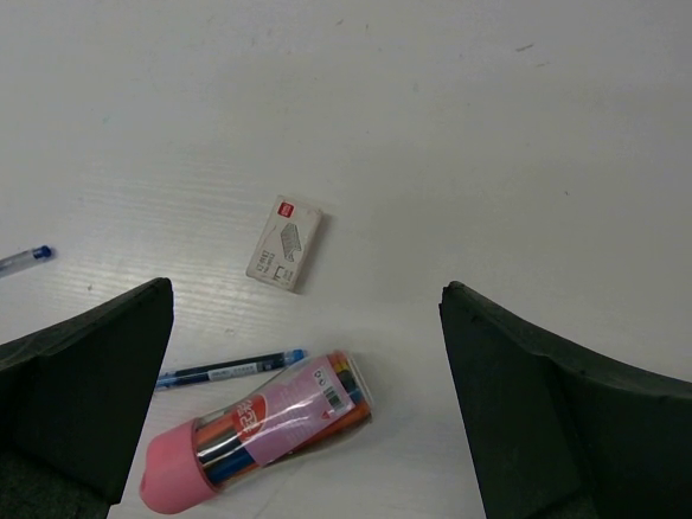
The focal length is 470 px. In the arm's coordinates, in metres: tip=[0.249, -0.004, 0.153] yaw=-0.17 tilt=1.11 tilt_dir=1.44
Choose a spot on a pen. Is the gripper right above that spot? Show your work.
Pen: at (250, 365)
Spot straight below the gripper: (335, 317)
Gap right in the image: about -0.051 m
Gap up in the image: about -0.029 m
Image right, in the arm's axes = (cos(yaw), sin(yaw)) = (cos(-0.17), sin(-0.17)) = (0.986, -0.169)
Image up, in the arm's axes = (-sin(yaw), cos(yaw)) = (0.169, 0.986)
Move = gap right * image right + gap up * image up = -0.051 * (0.986, -0.169) + (-0.029) * (0.169, 0.986) = (-0.055, -0.020) m
New position = tip + move = (0.249, -0.004) + (-0.055, -0.020) = (0.194, -0.024) m
Length of the move = sqrt((-0.055)^2 + (-0.020)^2) = 0.059 m
Lined up (within 0.02 m)? 0.059 >= 0.02, so no
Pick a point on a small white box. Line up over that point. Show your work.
Small white box: at (293, 223)
Spot straight below the gripper: (335, 317)
Gap right in the image: about -0.025 m
Gap up in the image: about 0.056 m
Image right, in the arm's axes = (cos(yaw), sin(yaw)) = (cos(-0.17), sin(-0.17)) = (0.986, -0.169)
Image up, in the arm's axes = (-sin(yaw), cos(yaw)) = (0.169, 0.986)
Move = gap right * image right + gap up * image up = -0.025 * (0.986, -0.169) + 0.056 * (0.169, 0.986) = (-0.015, 0.059) m
New position = tip + move = (0.249, -0.004) + (-0.015, 0.059) = (0.234, 0.055) m
Length of the move = sqrt((-0.015)^2 + 0.059^2) = 0.061 m
Already lined up (within 0.02 m)? 0.061 >= 0.02, so no
